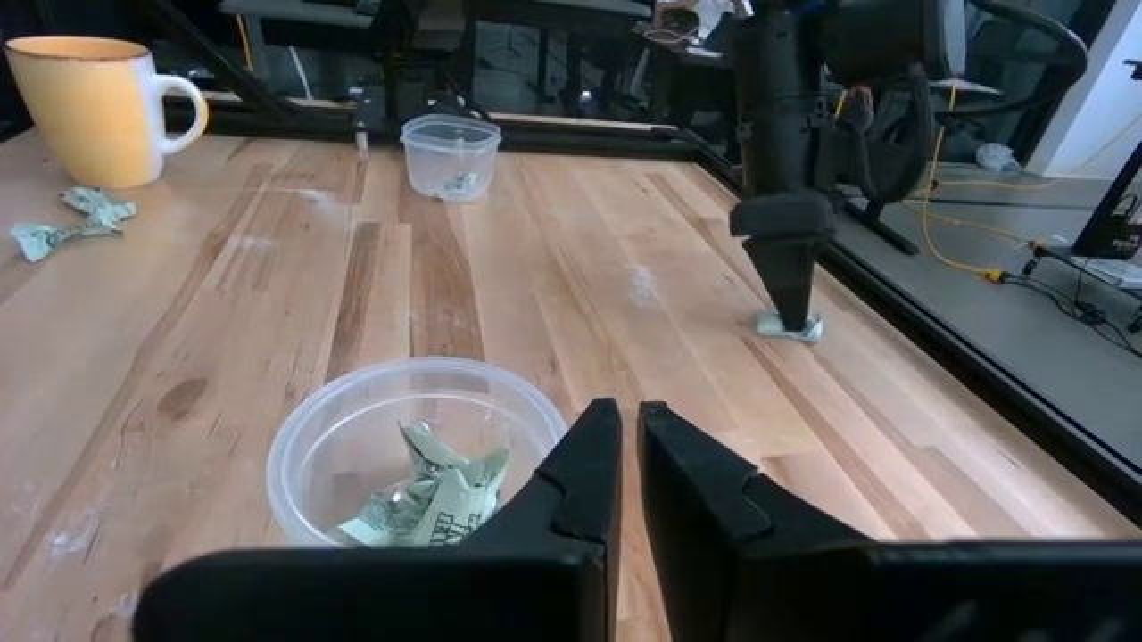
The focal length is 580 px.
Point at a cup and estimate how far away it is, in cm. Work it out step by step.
Pixel: (93, 86)
Endpoints: (45, 138), (152, 58)
Apparent size = sqrt((152 - 45)**2 + (138 - 58)**2) = 134 px
Physical size ~ 10.1 cm
Depth = focal length * physical size / apparent size = 580 * 10.1 / 134 = 43.7 cm
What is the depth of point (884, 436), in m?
0.337
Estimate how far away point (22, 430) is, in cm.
26.0
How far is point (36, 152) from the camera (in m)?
0.512
